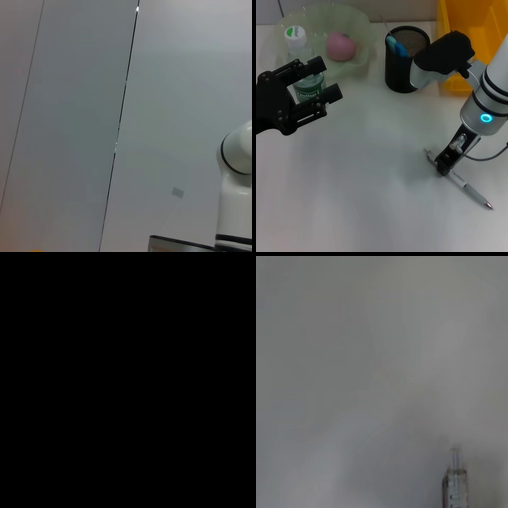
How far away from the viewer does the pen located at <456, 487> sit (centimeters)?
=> 18.4 cm.
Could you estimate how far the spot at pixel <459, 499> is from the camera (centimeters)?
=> 18.2 cm.
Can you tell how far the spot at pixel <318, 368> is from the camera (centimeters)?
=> 20.4 cm.
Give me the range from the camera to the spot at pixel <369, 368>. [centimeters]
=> 20.0 cm.
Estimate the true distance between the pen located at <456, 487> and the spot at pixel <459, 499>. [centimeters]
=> 0.6 cm.
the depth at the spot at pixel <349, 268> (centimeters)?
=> 20.8 cm.
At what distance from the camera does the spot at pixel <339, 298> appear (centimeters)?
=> 20.6 cm.
